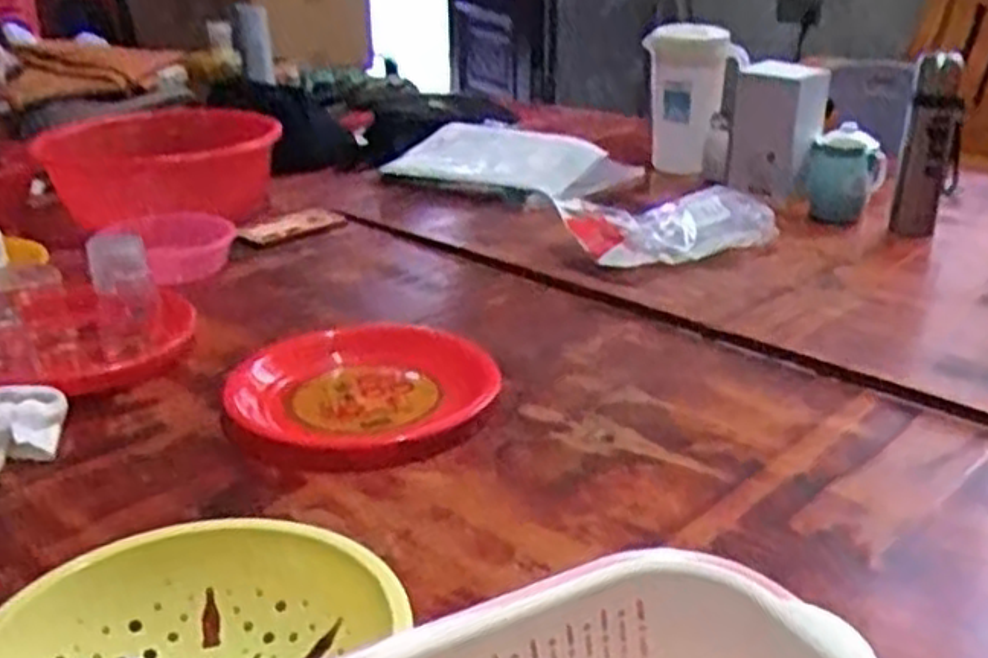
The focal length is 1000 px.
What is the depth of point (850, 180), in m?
1.502
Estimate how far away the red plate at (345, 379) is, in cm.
102.8
